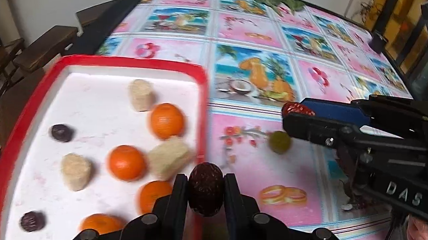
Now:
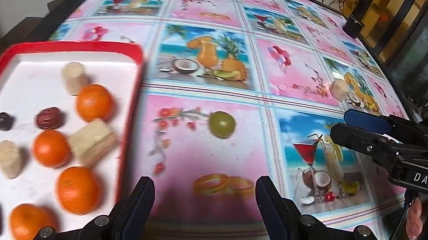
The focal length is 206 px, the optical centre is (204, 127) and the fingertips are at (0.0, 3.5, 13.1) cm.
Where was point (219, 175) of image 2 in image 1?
[279, 186]
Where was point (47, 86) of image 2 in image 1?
[107, 100]
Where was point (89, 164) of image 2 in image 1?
[169, 178]
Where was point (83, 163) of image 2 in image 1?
[164, 177]
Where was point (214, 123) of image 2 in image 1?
[272, 140]
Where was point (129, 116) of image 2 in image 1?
[199, 134]
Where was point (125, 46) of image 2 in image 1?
[187, 66]
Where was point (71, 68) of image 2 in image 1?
[138, 85]
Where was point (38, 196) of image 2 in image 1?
[109, 208]
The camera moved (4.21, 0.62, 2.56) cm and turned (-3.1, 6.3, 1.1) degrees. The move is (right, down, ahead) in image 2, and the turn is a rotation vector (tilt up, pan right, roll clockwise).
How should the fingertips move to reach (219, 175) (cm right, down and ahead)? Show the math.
Match in image 1: (279, 186)
Lens distortion: too large to triangulate
Depth by eye ≈ 17.8 cm
Right of the camera ≈ 1.3 cm
Down from the camera ≈ 4.3 cm
Offset = (right, down, depth) − fingertips = (1.3, 4.3, 17.8) − (0.0, 3.5, 13.1) = (1.3, 0.8, 4.7) cm
Between the fingers? no
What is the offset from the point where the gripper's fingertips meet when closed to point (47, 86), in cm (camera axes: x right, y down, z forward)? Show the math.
Match in image 1: (107, 100)
Lens distortion: too large to triangulate
Depth by eye ≈ 18.4 cm
Right of the camera ≈ -18.2 cm
Down from the camera ≈ -4.8 cm
Offset = (right, down, depth) − fingertips = (-18.2, -4.8, 18.4) − (0.0, 3.5, 13.1) = (-18.2, -8.3, 5.3) cm
Between the fingers? no
